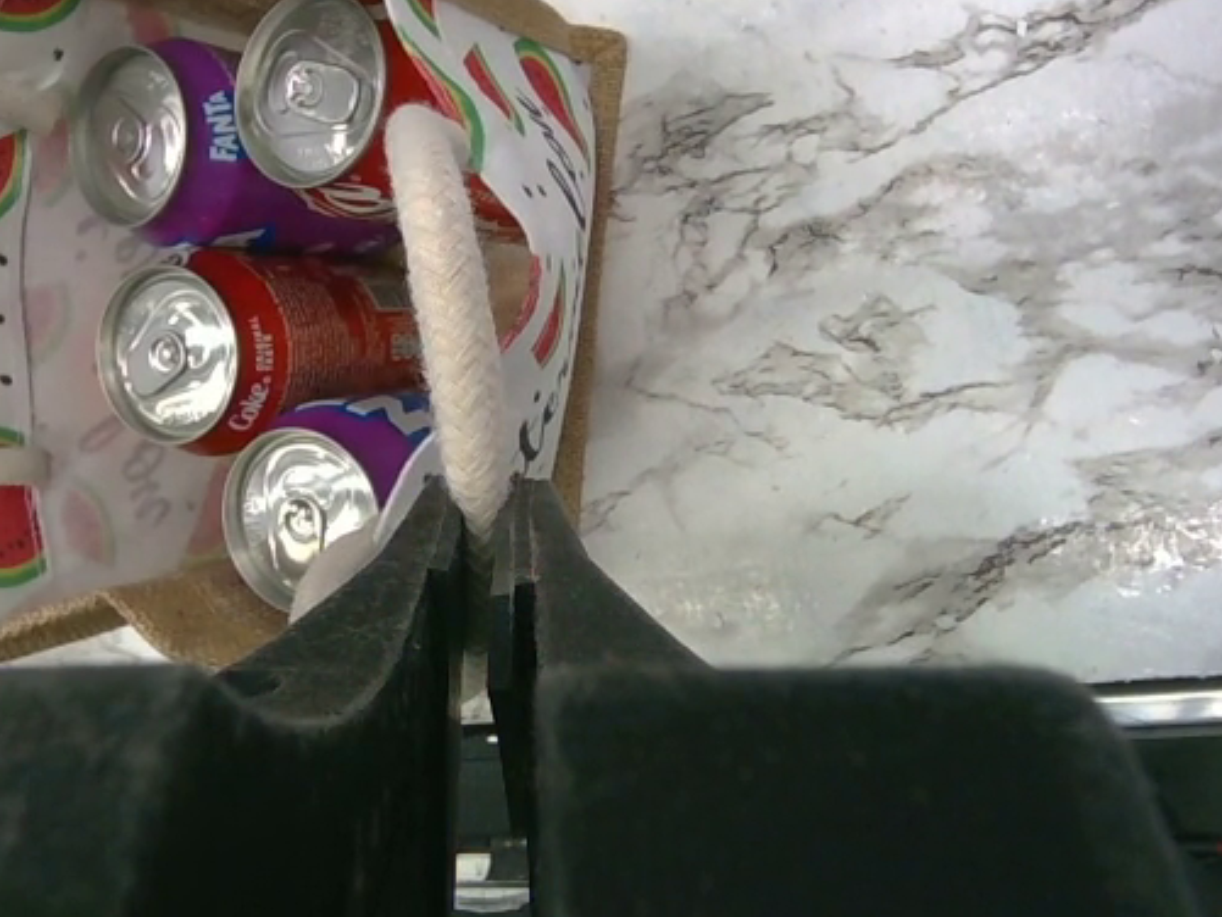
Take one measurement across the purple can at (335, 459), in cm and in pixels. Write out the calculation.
Physical size: about 7.0 cm
Edges: (235, 561), (402, 393)
Apparent size = sqrt((402 - 235)^2 + (561 - 393)^2) = 237 px
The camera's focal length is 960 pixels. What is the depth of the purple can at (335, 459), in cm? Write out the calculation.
Depth = focal length * physical size / apparent size = 960 * 7.0 / 237 = 28.4 cm
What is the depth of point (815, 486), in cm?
32.9
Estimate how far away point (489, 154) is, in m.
0.215
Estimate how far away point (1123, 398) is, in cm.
29.2
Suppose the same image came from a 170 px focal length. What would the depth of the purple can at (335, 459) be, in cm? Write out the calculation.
Depth = focal length * physical size / apparent size = 170 * 7.0 / 237 = 5.0 cm
